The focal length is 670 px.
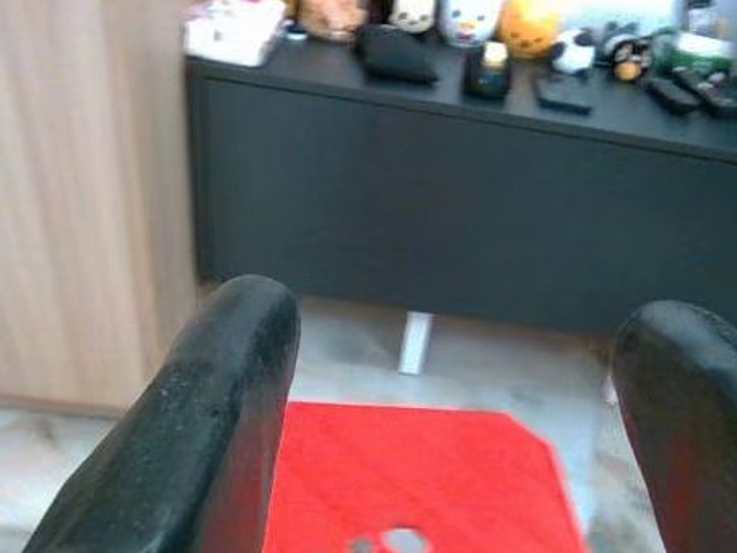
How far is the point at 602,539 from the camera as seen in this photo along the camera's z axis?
38.52 inches

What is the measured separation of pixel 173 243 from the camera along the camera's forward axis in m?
0.903

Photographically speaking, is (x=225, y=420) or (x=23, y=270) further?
(x=23, y=270)

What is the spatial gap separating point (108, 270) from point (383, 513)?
1.722ft

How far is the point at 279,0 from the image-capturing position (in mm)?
958

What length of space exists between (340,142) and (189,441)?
2.789ft

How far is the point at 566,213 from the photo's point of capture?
3.010 feet

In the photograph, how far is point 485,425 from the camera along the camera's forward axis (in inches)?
21.51

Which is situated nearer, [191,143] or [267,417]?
[267,417]

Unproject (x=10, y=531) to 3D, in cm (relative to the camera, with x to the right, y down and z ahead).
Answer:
(-47.8, 34.1, 89.4)

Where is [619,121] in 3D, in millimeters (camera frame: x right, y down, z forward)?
(343, -213, 886)

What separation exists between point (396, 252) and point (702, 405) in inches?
35.48

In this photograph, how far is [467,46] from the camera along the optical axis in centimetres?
108.4

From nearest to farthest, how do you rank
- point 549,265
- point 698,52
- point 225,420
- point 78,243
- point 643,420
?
1. point 225,420
2. point 643,420
3. point 78,243
4. point 549,265
5. point 698,52

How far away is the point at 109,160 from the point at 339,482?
1.529 feet

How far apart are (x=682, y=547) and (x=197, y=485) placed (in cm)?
6.2

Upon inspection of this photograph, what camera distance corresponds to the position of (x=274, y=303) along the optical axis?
9.6 cm

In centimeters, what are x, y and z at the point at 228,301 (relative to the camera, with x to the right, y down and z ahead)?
(-2.0, 0.4, 9.3)

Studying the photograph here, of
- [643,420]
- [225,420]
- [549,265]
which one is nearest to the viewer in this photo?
[225,420]

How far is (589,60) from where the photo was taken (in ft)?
3.338

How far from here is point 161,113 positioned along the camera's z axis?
81.1 cm

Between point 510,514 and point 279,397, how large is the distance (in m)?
0.429
